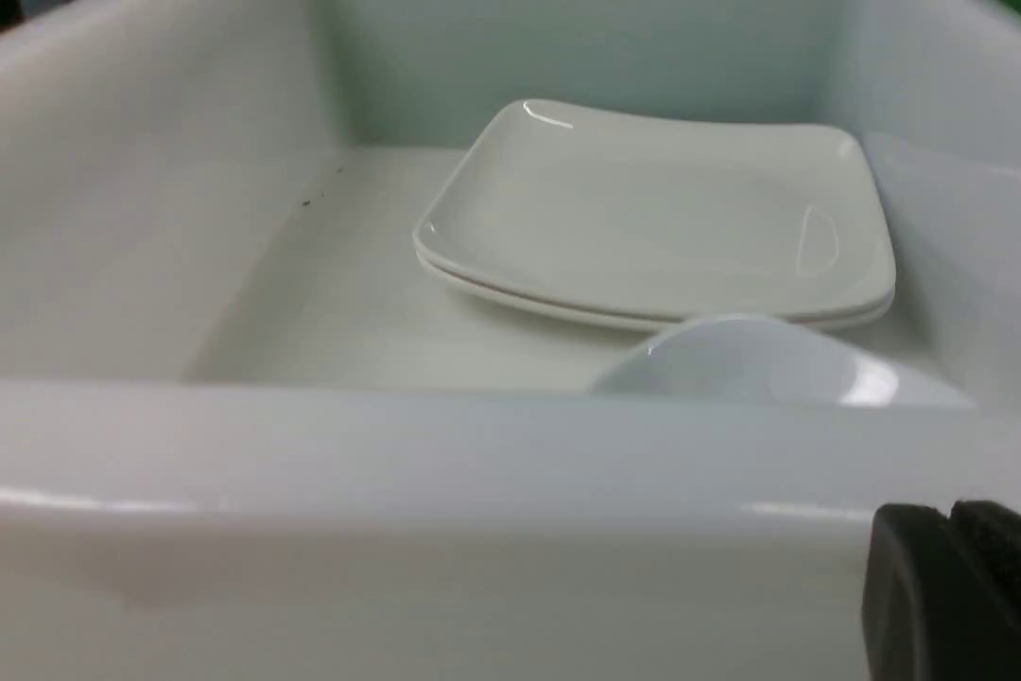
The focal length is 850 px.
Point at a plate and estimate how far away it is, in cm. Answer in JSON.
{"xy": [662, 226], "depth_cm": 46.8}
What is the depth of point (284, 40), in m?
0.468
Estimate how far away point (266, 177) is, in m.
0.450
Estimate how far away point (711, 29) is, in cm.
54.2
